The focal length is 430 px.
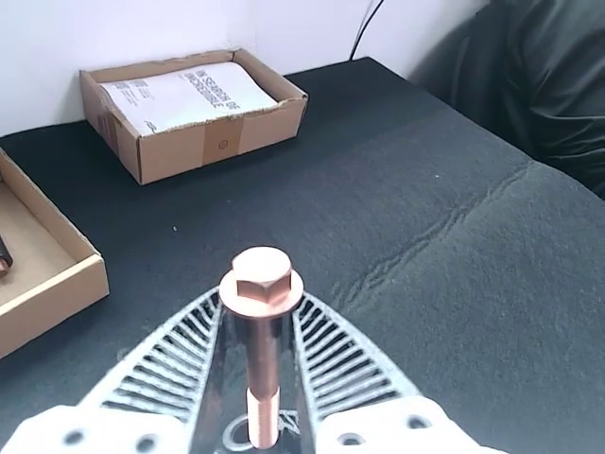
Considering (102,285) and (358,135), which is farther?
(358,135)

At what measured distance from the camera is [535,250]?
0.42m

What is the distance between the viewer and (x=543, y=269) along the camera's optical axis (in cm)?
40.7

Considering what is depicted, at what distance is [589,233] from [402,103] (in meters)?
0.27

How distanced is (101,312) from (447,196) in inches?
13.68

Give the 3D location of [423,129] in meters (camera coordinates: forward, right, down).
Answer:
(0.547, 0.165, -0.118)

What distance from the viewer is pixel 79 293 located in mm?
249

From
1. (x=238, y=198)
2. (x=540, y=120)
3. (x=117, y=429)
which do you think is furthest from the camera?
(x=540, y=120)

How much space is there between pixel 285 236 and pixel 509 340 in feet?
0.64

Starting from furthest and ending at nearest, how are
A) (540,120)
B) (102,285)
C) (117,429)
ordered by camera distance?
(540,120) > (102,285) > (117,429)

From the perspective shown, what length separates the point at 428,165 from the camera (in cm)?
48.9

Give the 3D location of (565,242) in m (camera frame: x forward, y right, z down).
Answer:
(0.445, 0.281, 0.021)

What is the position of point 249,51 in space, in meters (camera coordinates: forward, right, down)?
(0.486, -0.051, -0.193)

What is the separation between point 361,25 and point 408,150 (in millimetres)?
216

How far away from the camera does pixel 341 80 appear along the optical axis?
58.9 cm

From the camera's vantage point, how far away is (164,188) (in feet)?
1.19

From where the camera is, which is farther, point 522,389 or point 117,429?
point 522,389

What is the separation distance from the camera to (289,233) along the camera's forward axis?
0.36 m

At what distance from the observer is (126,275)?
11.55 inches

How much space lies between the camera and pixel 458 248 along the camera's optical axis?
0.40 metres

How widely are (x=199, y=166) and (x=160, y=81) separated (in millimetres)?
87

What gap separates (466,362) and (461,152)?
0.30 metres

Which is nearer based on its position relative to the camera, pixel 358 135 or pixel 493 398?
pixel 493 398
